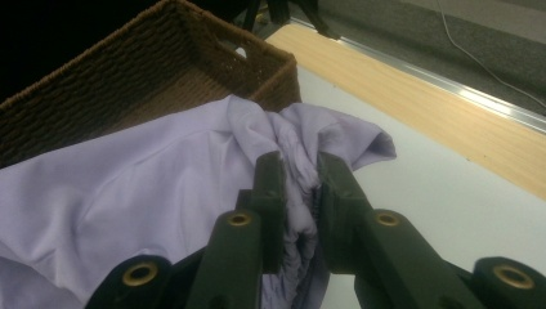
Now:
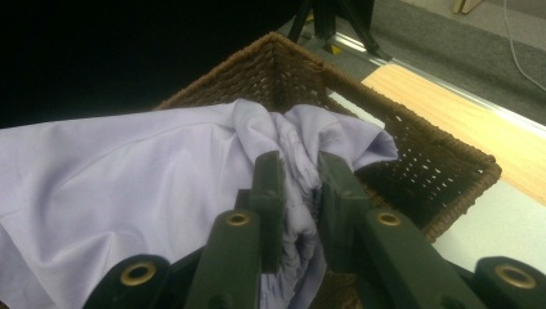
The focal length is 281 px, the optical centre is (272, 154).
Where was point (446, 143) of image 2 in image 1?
[269, 52]
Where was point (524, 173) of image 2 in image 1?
[372, 91]
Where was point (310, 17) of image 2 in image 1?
[265, 5]
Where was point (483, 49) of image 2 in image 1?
[420, 24]
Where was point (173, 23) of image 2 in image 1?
[128, 13]
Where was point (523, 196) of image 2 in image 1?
[361, 103]
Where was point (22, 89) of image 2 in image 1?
out of view
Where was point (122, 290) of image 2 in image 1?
on the gripper
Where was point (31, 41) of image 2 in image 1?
out of view
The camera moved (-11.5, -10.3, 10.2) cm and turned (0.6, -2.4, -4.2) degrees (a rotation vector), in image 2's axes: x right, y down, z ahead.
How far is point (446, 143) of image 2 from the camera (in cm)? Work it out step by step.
Same point in image 1: (269, 52)
Lens distortion: small
Corrected for the turn = (269, 52) rotated by (-0.6, 2.4, 4.2) degrees = (288, 56)
Parallax in x = 288 - 446 = -158 px
Pixels from centre = 288 - 272 = 16 px
Depth = (focal length * move right - pixels from centre * move ahead) / parallax = (281 * (-11.5) - 16 * 10.2) / (-158) = (-3231.5 - 163.2) / (-158) = -3394.7 / (-158) = 21.5 cm
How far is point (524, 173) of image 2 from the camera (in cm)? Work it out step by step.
Same point in image 1: (372, 91)
Lens distortion: small
Corrected for the turn = (372, 91) rotated by (-0.6, 2.4, 4.2) degrees = (390, 101)
Parallax in x = 390 - 524 = -134 px
Pixels from centre = 390 - 272 = 118 px
Depth = (focal length * move right - pixels from centre * move ahead) / parallax = (281 * (-11.5) - 118 * 10.2) / (-134) = (-3231.5 - 1203.6) / (-134) = -4435.1 / (-134) = 33.1 cm
